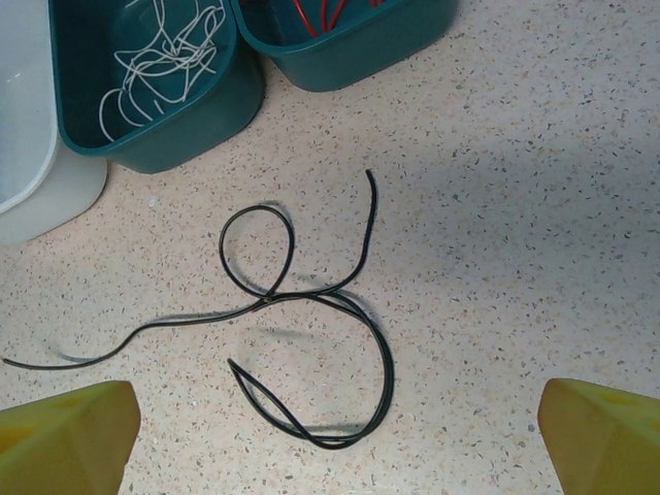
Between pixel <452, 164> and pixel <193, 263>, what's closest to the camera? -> pixel <452, 164>
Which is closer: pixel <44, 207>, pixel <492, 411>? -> pixel <492, 411>
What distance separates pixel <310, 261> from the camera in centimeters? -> 28.9 centimeters
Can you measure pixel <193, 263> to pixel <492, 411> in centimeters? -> 23.6 centimeters
